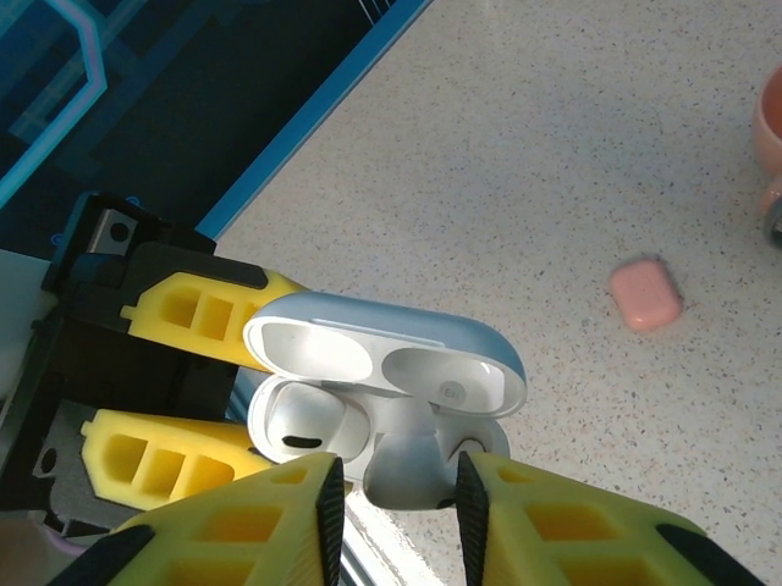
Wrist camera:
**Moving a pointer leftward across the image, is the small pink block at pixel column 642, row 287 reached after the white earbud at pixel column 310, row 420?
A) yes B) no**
B) no

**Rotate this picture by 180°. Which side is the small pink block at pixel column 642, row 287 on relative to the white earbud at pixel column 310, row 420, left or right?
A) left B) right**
A) left

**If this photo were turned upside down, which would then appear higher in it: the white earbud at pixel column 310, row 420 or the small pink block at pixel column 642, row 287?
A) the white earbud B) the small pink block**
A) the white earbud

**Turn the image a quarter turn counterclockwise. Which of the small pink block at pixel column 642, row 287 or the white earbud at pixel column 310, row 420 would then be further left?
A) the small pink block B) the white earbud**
A) the small pink block

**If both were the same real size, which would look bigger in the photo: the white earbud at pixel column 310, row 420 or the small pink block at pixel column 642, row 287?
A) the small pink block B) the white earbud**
B) the white earbud

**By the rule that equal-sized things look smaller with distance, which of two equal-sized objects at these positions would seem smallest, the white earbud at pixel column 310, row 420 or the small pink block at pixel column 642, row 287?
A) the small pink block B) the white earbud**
A) the small pink block

